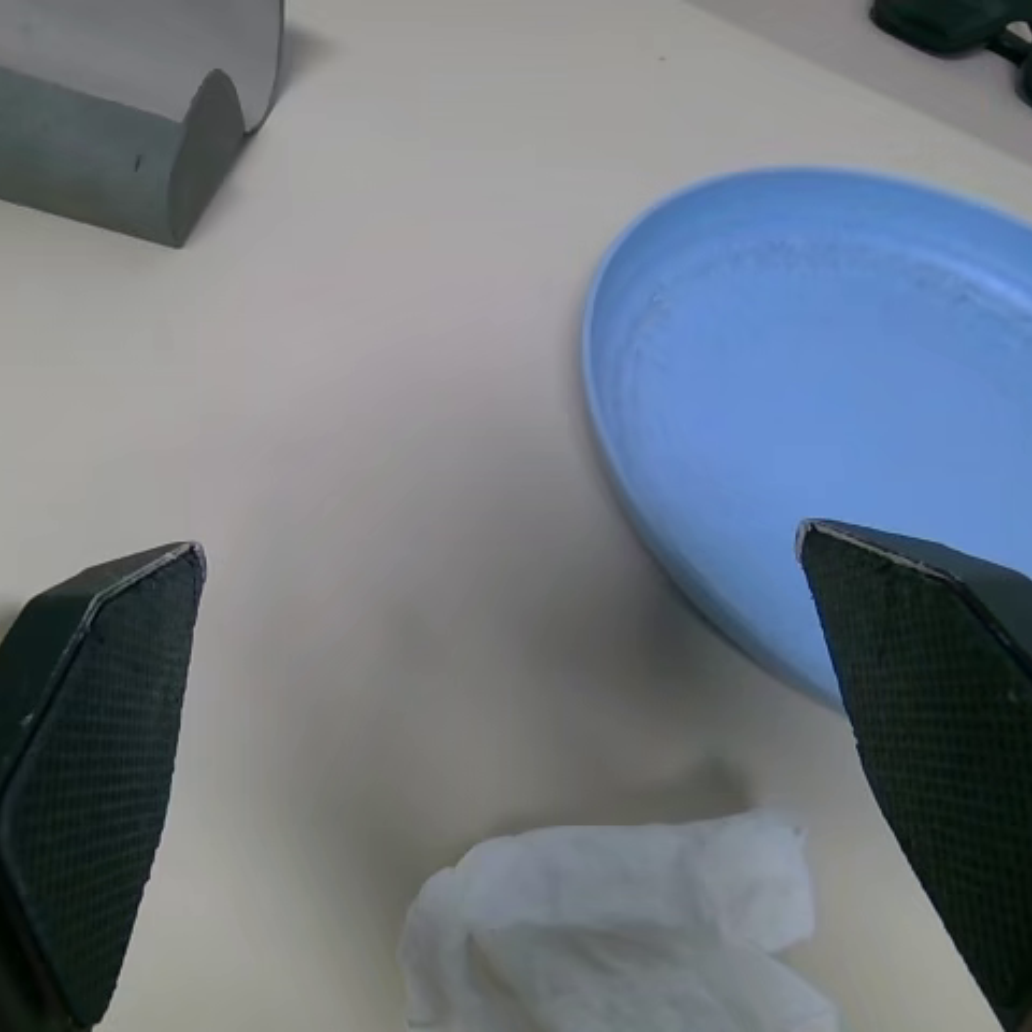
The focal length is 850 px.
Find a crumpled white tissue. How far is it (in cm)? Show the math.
Pixel: (613, 925)
Opposite edges: (405, 921), (813, 921)
Size in the image = 813 - 405 = 408 px
Physical size ~ 7.0 cm
Distance = focal length * physical size / size in the image = 850 * 7.0 / 408 = 14.6 cm
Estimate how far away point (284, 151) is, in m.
0.272
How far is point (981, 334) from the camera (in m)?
0.270
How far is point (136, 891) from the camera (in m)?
0.078
